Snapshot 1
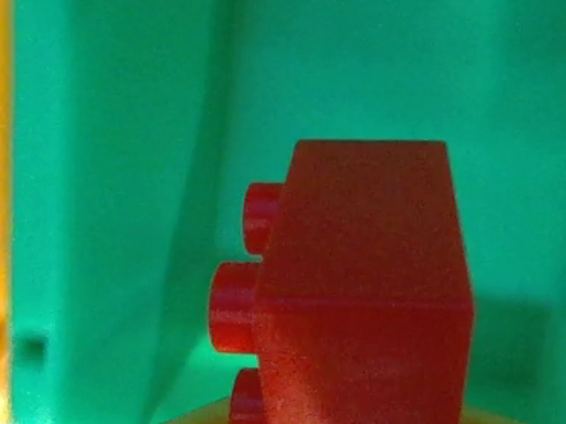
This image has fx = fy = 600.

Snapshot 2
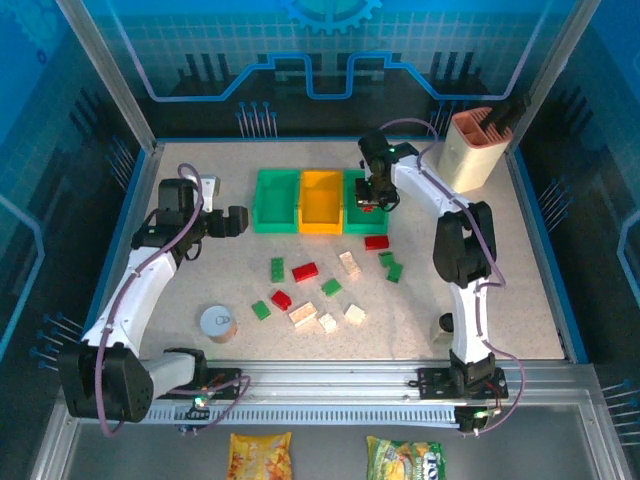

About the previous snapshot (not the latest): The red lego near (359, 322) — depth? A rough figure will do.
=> 2 inches
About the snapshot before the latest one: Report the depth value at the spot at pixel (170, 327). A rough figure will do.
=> 6 inches
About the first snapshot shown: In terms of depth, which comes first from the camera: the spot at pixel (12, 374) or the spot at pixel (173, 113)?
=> The spot at pixel (12, 374)
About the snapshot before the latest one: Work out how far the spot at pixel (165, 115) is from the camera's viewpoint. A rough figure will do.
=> 5 inches
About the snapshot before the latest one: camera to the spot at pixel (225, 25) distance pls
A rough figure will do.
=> 6 inches
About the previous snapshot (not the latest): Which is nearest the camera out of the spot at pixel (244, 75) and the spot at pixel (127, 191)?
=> The spot at pixel (127, 191)
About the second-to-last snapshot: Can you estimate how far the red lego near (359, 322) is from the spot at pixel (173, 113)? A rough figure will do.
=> 4 inches
